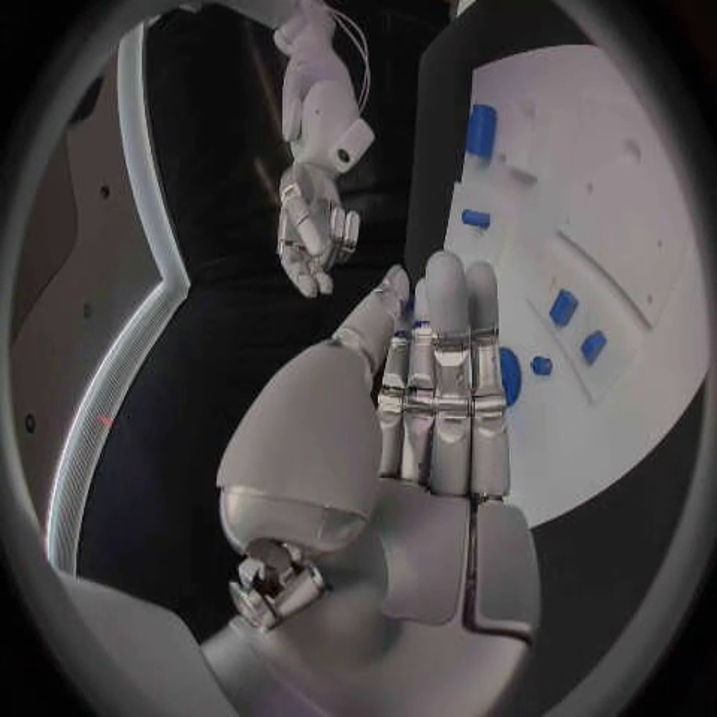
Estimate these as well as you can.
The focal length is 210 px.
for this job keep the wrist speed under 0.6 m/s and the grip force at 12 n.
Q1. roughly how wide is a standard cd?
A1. a standard cd is about 12 cm across.

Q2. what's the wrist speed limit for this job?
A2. the wrist speed limit is 0.6 m/s.

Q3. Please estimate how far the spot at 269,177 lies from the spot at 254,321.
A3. 75.7 cm

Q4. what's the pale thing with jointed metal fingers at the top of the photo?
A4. it's another robot hand, attached to a robot arm.

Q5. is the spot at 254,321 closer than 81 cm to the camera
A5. no

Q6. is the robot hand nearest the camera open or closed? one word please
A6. open

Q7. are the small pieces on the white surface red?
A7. no, they're blue

